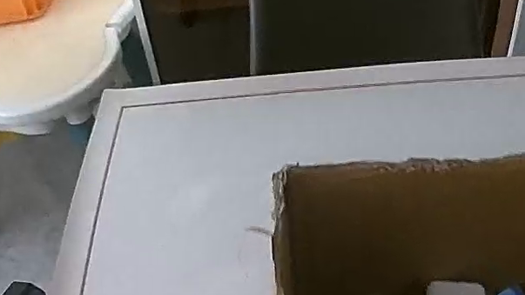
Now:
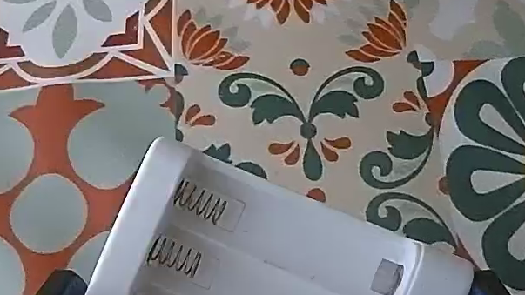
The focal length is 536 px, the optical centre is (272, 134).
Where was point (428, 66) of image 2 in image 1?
out of view
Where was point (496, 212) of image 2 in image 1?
out of view
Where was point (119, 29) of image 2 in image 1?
out of view
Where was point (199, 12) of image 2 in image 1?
out of view
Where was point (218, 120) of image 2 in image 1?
out of view
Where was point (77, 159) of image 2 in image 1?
out of view
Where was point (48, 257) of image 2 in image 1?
out of view
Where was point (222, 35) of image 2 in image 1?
out of view
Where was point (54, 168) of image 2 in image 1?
out of view
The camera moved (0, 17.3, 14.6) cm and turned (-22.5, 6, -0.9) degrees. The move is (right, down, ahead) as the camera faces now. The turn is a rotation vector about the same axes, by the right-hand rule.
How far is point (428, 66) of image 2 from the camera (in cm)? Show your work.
In image 1: out of view, so can't triangulate
Depth ~ 19.7 cm
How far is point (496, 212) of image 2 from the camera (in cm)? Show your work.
In image 1: out of view, so can't triangulate
Depth ~ 17.4 cm
